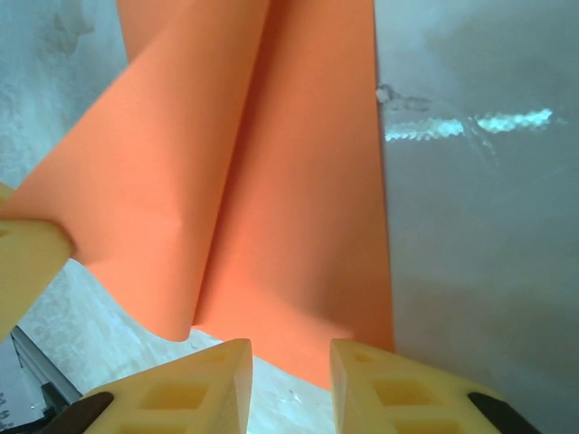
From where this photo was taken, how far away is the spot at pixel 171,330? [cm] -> 12.9 cm
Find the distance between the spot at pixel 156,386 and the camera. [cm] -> 6.8 cm
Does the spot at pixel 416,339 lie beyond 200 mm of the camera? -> no
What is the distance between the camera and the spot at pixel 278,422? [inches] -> 5.0 in
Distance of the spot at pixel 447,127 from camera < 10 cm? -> yes
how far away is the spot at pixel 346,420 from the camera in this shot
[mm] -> 70 mm
